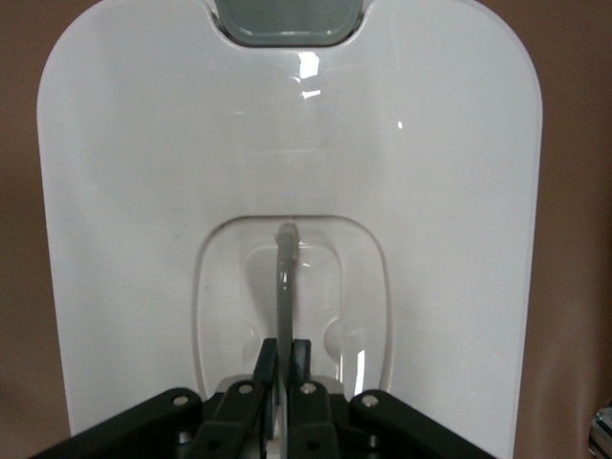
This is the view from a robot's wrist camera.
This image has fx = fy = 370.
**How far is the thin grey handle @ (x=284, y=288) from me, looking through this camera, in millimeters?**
173 millimeters.

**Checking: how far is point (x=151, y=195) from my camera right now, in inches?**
6.9 inches.

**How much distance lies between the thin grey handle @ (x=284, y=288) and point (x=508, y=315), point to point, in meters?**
0.108 meters.

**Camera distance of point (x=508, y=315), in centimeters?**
17.6 centimeters.

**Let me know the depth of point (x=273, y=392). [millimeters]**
135 millimeters.

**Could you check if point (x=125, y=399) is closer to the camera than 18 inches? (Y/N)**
Y.

